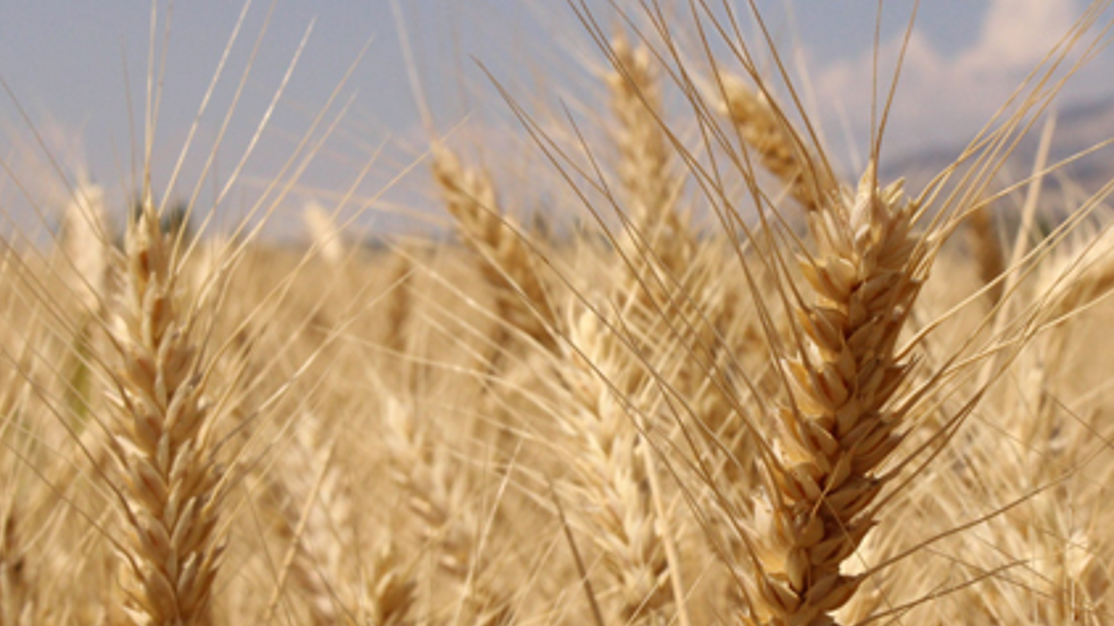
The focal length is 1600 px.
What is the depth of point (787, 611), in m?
0.285
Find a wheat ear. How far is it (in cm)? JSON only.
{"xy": [494, 249], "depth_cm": 49.9}
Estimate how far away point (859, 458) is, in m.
0.279
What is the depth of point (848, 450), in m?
0.278
